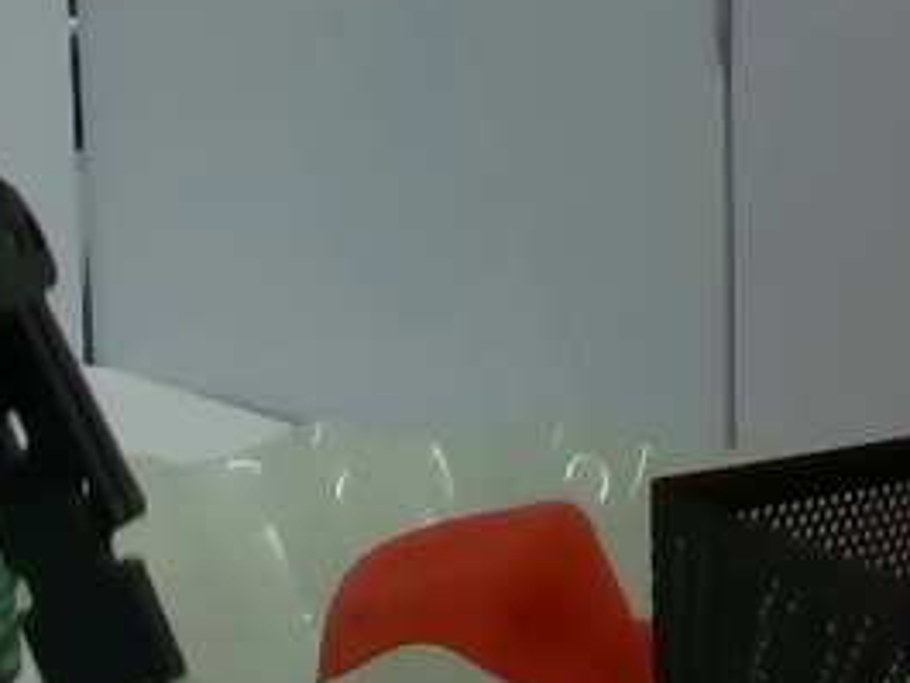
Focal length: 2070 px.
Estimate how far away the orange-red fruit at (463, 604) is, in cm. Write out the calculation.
Actual size ≈ 7.3 cm
Edges: (331, 604), (626, 604)
Size in pixels = 626 - 331 = 295 px
Distance = focal length × actual size / size in pixels = 2070 × 7.3 / 295 = 51.2 cm
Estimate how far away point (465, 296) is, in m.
0.79
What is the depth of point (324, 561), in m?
0.62
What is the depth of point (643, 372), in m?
0.71
